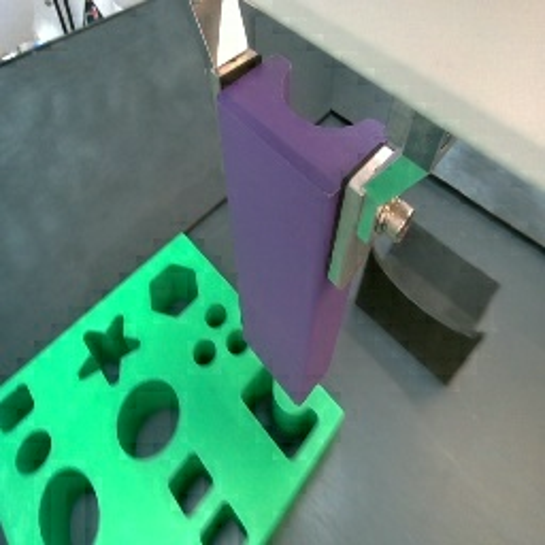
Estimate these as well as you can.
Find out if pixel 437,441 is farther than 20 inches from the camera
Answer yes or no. No
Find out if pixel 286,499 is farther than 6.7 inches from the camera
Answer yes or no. Yes
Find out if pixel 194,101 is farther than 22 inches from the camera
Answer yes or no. No
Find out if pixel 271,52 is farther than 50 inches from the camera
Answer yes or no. No
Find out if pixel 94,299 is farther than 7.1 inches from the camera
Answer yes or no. Yes
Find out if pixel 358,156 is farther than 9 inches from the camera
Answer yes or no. No
